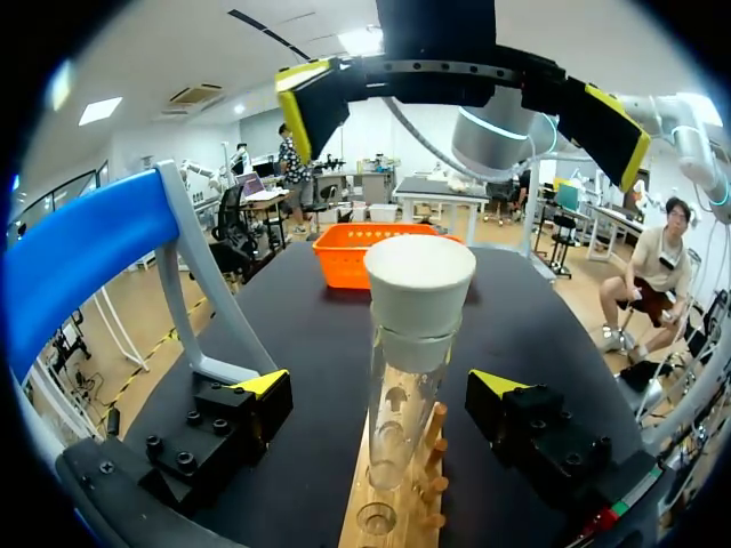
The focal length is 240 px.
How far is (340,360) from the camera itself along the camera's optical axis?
0.308 m

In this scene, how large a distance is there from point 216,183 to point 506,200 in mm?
4279

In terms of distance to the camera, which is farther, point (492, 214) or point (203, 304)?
point (492, 214)

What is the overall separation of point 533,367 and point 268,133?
20.642 ft

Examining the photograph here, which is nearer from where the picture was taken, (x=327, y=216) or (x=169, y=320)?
(x=169, y=320)

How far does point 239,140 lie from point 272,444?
6.765m

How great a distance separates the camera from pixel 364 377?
0.284 m

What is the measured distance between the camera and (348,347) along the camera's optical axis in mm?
327

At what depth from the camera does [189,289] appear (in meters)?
2.004

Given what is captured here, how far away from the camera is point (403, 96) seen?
0.109m

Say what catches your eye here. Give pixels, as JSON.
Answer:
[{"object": "tube", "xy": [396, 401]}, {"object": "stopper", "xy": [420, 295]}]

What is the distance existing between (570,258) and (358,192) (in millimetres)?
3350

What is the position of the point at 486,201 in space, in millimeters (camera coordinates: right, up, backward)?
(770, 593, -1519)

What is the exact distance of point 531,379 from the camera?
0.255 meters

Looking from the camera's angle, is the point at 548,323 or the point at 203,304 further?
the point at 203,304

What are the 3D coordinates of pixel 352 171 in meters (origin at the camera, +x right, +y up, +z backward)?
(-0.427, 1.985, -3.900)

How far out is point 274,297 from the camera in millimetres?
440

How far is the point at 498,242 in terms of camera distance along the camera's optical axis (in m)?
2.882
